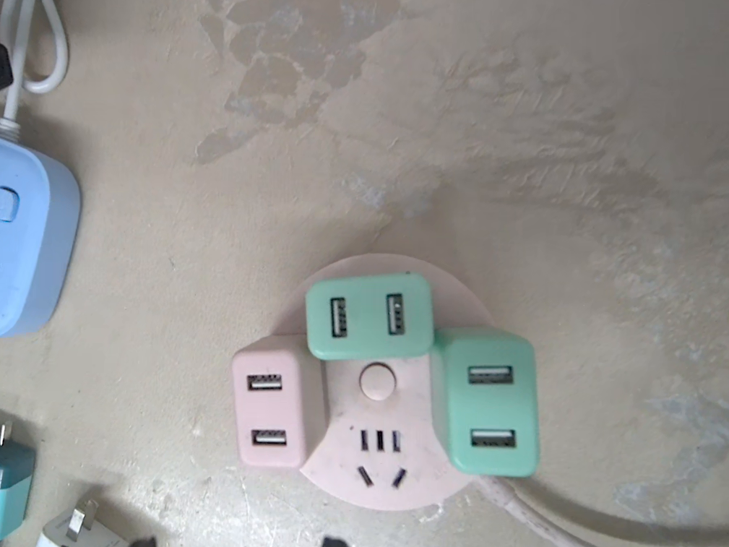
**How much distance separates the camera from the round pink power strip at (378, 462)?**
It's roughly 0.210 m from the lens.

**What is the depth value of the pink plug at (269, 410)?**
Estimated at 0.164 m.

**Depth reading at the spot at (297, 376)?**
Looks like 0.164 m.

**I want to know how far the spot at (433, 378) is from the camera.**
Estimated at 0.187 m.

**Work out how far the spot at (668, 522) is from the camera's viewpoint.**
The camera is 0.234 m from the spot at (668, 522).

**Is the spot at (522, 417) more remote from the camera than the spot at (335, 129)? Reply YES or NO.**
NO

